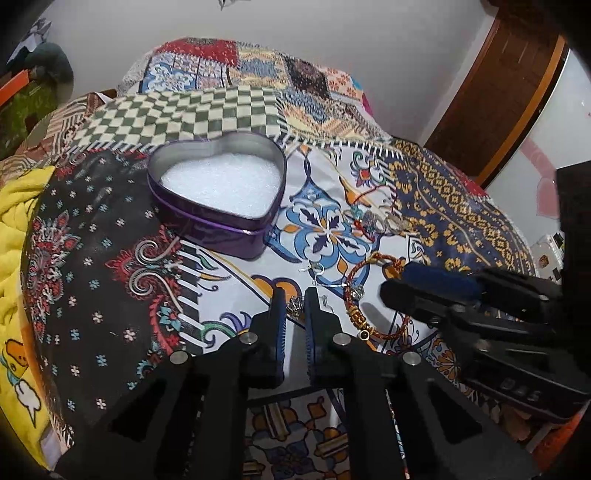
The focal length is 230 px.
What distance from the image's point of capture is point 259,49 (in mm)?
524

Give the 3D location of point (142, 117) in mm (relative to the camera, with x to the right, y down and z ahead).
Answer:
(-165, -128, 175)

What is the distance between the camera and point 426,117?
1.725 meters

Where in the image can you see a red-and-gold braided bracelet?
[360,318]

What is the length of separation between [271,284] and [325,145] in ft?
0.511

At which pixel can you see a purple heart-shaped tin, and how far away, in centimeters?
[218,192], 13.6 centimeters

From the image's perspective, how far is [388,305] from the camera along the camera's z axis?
4.78 inches

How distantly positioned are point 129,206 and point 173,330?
0.099 metres

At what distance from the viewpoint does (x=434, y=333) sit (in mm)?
142

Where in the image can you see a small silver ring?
[296, 304]

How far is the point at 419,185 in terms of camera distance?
26.5cm

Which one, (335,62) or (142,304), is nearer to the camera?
(142,304)

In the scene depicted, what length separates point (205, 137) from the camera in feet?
0.640

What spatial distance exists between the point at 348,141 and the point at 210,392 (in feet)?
0.805

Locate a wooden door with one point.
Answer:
[491,96]

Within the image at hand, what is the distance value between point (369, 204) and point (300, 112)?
0.138 meters

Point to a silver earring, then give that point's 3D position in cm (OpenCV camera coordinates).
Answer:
(318, 270), at (1.4, 2.1, 14.9)

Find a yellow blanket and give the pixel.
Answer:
(15, 229)

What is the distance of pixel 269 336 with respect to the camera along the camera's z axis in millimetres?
82

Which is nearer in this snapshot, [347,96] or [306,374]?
[306,374]

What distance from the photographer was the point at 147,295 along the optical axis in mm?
98

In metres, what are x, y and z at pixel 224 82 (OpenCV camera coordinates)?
(-0.171, -0.369, 0.426)

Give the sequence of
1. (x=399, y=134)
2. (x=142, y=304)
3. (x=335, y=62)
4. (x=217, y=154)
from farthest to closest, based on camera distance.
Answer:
1. (x=399, y=134)
2. (x=335, y=62)
3. (x=217, y=154)
4. (x=142, y=304)
